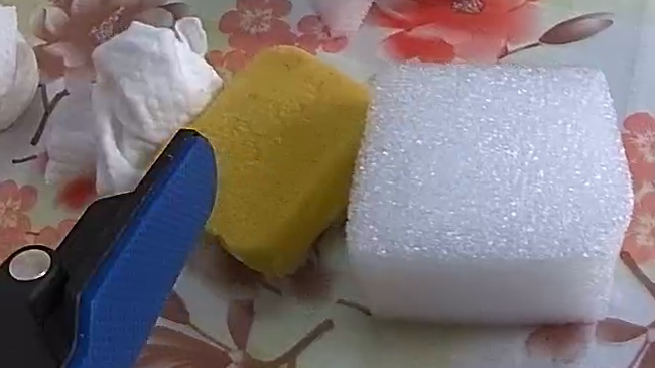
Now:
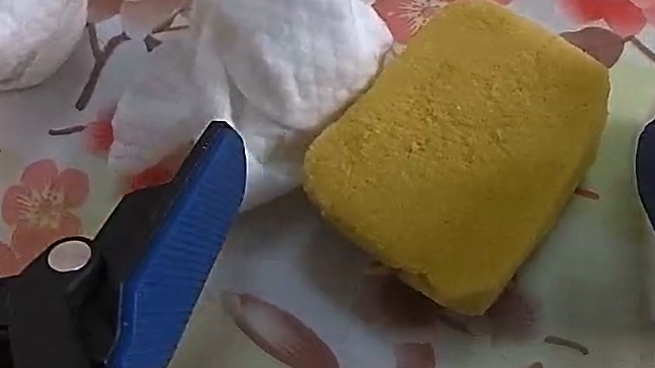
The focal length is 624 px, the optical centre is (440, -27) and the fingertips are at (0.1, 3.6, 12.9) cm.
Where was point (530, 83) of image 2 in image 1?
[309, 105]
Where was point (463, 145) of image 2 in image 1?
[254, 149]
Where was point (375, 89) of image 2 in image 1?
[205, 113]
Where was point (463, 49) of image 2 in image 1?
[265, 83]
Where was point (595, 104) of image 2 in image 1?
[357, 120]
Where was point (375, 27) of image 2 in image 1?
[200, 70]
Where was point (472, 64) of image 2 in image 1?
[269, 92]
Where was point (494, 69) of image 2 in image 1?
[284, 95]
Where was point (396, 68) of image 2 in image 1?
[220, 98]
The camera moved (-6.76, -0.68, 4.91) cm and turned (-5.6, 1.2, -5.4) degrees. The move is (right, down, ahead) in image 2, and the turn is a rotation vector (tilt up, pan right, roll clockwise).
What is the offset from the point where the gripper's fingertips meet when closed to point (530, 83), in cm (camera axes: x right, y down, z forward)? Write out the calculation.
Match in image 1: (309, 105)
Lens distortion: small
Corrected for the turn = (309, 105) rotated by (5.6, -1.2, 5.4) degrees = (288, 30)
Parallax in x = 288 − 530 = -242 px
Pixels from centre = 288 − 440 = -152 px
Depth = (focal length × move right − pixels from centre × move ahead) ÷ parallax = (624 × (-6.76) − (-152) × 4.91) ÷ (-242) = (-4218.24 − (-746.32)) ÷ (-242) = -3471.92 ÷ (-242) = 14.3 cm
Right of the camera = (x − centre x) × depth ÷ focal length = (530 − 440) × 14.3 ÷ 624 = 2.1 cm
Down from the camera = (y − centre y) × depth ÷ focal length = (83 − (-27)) × 14.3 ÷ 624 = 2.5 cm
From the fingertips = (right, down, depth) − fingertips = (2.1, 2.5, 14.3) − (0.1, 3.6, 12.9) = (2.0, -1.1, 1.4) cm
Between the fingers? no
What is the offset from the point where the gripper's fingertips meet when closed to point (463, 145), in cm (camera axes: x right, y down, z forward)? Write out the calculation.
Match in image 1: (254, 149)
Lens distortion: too large to triangulate
Estimated depth ≈ 12.8 cm
Right of the camera = (x − centre x) × depth ÷ focal length = (463 − 440) × 12.8 ÷ 624 = 0.5 cm
Down from the camera = (y − centre y) × depth ÷ focal length = (145 − (-27)) × 12.8 ÷ 624 = 3.5 cm
From the fingertips = (right, down, depth) − fingertips = (0.5, 3.5, 12.8) − (0.1, 3.6, 12.9) = (0.4, -0.1, -0.1) cm
Between the fingers? yes
